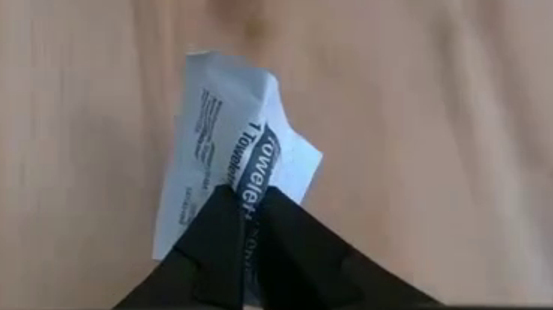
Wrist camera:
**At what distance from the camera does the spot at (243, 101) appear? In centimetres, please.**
Around 10.1 cm.

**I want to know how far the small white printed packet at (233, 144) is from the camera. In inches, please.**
Around 4.1 in.

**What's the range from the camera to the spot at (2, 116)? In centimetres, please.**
Around 12.1 cm.

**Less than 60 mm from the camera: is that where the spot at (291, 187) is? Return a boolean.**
False

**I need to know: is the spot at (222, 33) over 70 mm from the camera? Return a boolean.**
True

